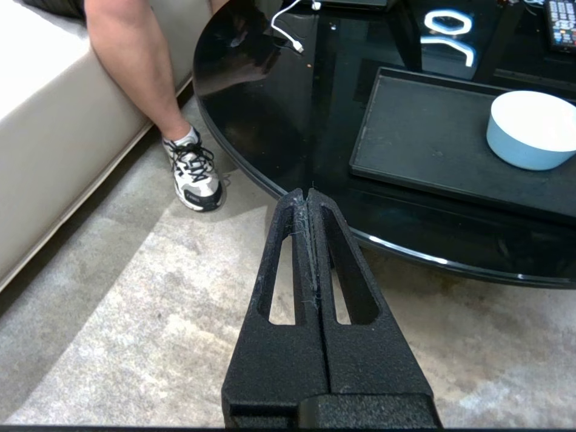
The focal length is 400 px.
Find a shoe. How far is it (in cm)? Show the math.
Location: (194, 176)
Edge pixels: (184, 139), (205, 211)
Apparent size = sqrt((205 - 184)^2 + (211 - 139)^2) = 75 px
Real size: about 19.1 cm
Depth = focal length * real size / apparent size = 400 * 19.1 / 75 = 101.9 cm
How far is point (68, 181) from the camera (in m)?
0.864
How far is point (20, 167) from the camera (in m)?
0.735
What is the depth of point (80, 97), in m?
0.814
